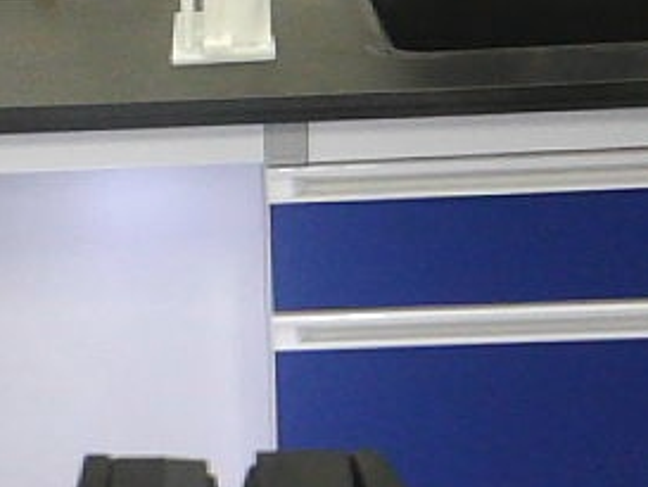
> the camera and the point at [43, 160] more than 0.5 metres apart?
Yes
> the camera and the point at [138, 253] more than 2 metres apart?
No
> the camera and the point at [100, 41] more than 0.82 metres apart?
Yes
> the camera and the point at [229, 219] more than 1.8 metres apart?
No
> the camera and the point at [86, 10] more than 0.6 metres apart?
Yes
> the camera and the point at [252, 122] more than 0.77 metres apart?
Yes
